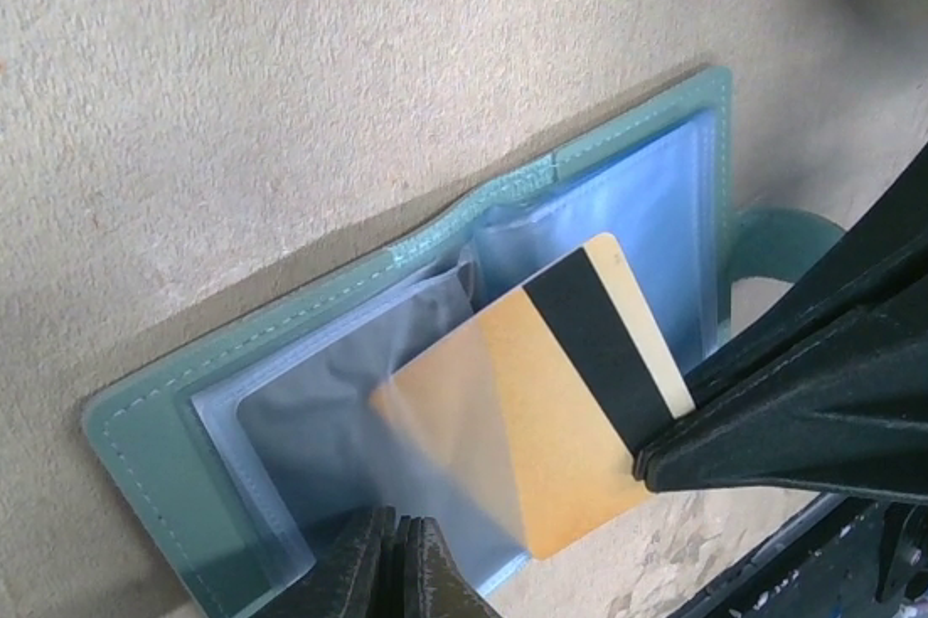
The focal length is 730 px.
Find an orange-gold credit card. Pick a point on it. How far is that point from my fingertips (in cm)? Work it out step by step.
Where the fingertips would meet: pixel (397, 526), depth: about 14.8 cm
Orange-gold credit card: pixel (531, 403), depth: about 15.2 cm
Ahead = object depth - fingertip depth = 15.2 - 14.8 = 0.4 cm
Right of the fingertips: about 2.8 cm
Down from the fingertips: about -2.5 cm
Distance = sqrt(ahead^2 + right^2 + down^2) = sqrt(0.4^2 + 2.8^2 + (-2.5)^2) = 3.8 cm
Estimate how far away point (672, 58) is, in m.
0.16
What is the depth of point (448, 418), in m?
0.15
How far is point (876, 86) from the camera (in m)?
0.22
